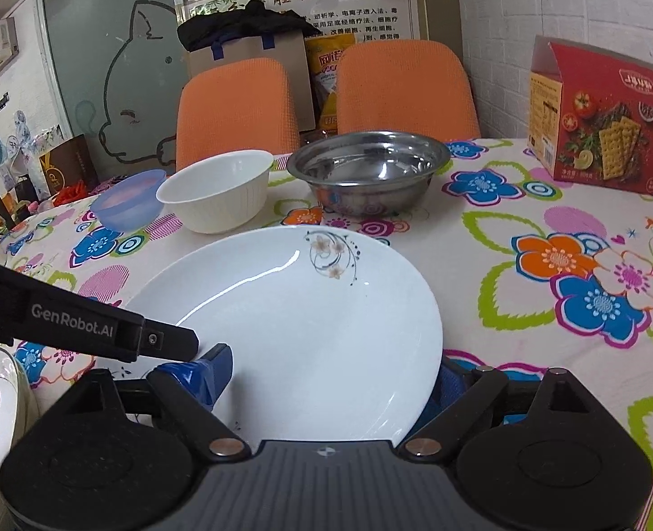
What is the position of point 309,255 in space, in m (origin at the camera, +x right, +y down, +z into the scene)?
(-0.010, -0.006, 0.195)

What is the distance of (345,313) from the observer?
0.553 feet

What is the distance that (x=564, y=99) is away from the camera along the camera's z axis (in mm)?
243

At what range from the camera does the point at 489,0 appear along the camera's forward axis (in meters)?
0.686

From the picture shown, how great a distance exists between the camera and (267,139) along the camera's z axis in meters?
0.793

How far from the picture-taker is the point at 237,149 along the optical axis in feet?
2.703

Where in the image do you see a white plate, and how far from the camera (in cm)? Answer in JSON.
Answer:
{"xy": [305, 324], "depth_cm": 16.9}

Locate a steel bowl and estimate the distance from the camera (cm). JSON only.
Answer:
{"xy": [367, 171], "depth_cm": 31.5}

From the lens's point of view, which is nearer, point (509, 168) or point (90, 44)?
point (509, 168)

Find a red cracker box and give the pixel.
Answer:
(610, 126)

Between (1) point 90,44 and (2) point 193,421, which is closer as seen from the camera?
(2) point 193,421

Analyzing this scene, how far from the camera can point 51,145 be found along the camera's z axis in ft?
4.446

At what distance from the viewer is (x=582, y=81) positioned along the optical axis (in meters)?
0.227

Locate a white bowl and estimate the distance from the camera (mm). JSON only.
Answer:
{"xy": [215, 198], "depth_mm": 250}

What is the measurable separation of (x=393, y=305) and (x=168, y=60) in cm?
152.2

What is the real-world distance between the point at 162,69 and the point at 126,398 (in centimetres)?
156.3

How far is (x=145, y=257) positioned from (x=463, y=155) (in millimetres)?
372

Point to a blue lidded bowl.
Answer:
(125,198)

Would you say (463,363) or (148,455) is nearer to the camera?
(148,455)

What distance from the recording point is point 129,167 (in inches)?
57.14

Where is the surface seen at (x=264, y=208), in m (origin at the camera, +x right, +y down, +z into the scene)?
(-0.061, -0.055, 0.322)

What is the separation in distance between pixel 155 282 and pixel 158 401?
0.123 m
